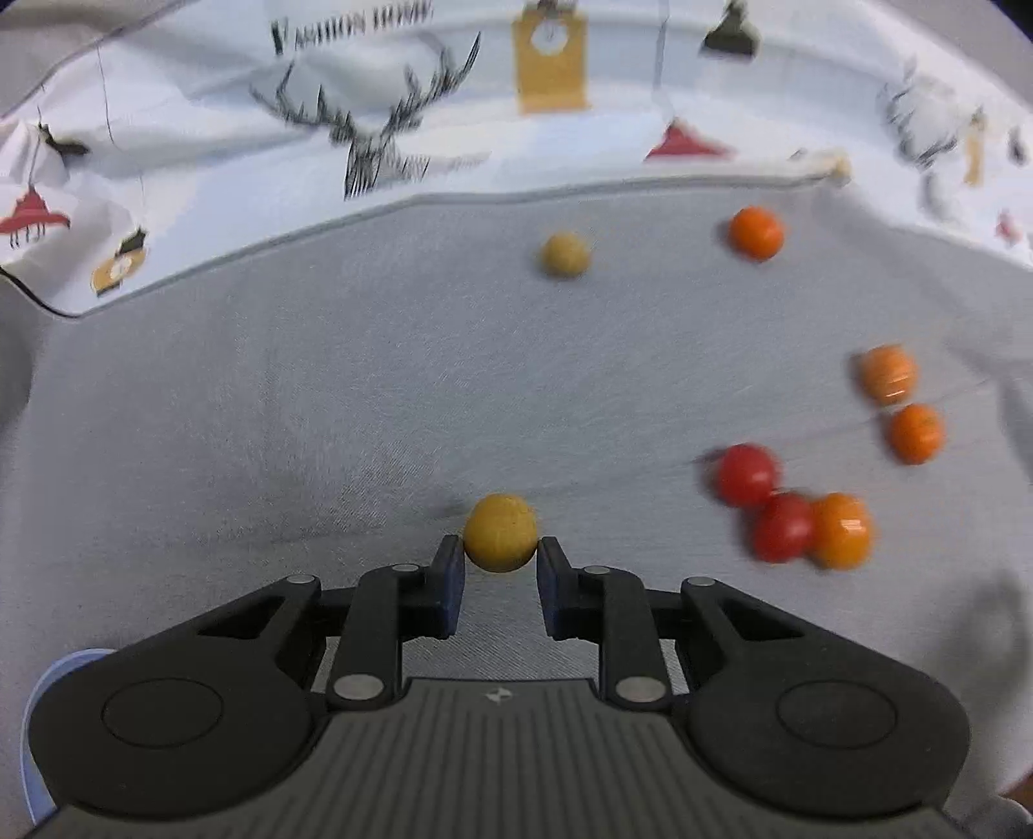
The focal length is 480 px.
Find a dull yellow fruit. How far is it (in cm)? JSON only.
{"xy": [565, 255], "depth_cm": 26.3}
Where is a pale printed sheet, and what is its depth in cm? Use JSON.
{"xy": [193, 149], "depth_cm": 29.5}
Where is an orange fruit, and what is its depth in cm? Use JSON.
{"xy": [839, 530], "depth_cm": 18.2}
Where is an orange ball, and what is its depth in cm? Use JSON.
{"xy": [755, 233], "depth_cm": 27.0}
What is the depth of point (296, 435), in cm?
22.8
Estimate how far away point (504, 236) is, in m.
0.28
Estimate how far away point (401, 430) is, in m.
0.23
